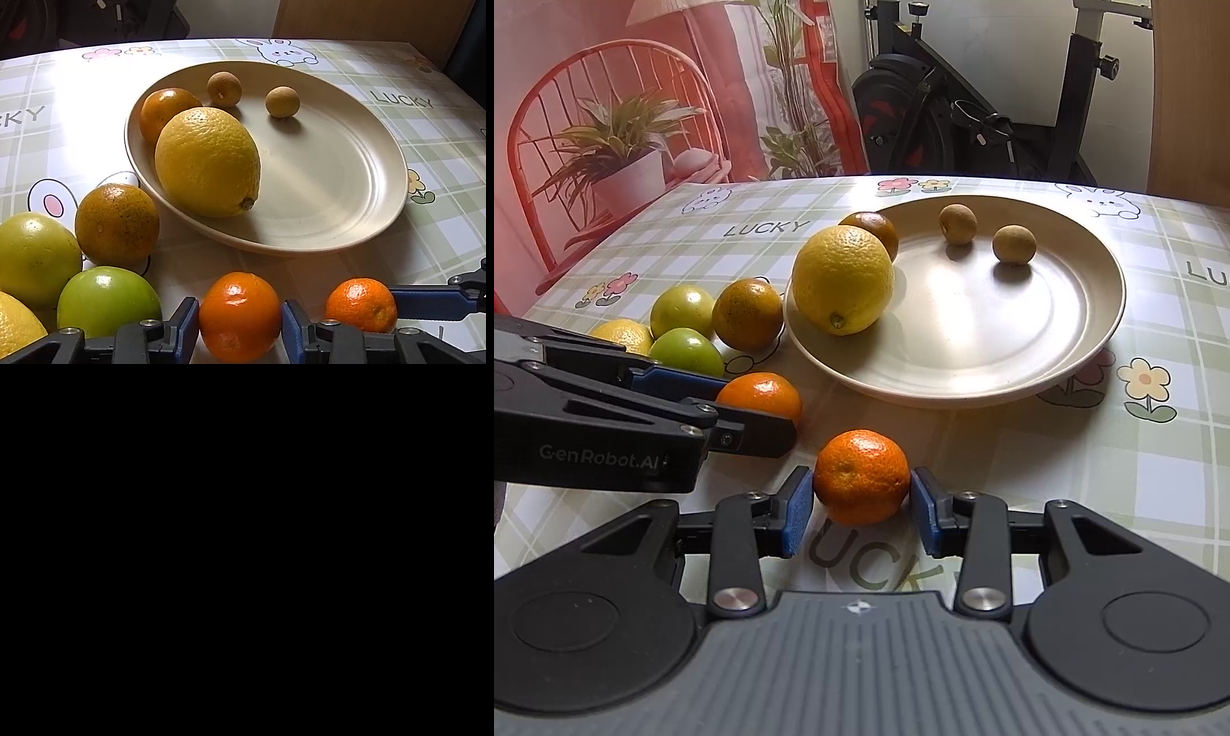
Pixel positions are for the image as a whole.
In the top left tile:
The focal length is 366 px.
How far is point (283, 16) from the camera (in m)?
0.521
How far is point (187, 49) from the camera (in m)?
0.348
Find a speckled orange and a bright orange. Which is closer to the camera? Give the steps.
Speckled orange: at (116, 225), depth ≈ 15.5 cm
Bright orange: at (240, 316), depth ≈ 13.4 cm
Depths: 13.4 < 15.5
Closer to the camera: bright orange
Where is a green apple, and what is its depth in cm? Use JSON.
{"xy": [106, 300], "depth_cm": 12.6}
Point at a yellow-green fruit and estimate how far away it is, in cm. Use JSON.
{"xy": [33, 259], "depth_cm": 13.2}
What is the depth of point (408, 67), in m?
0.432
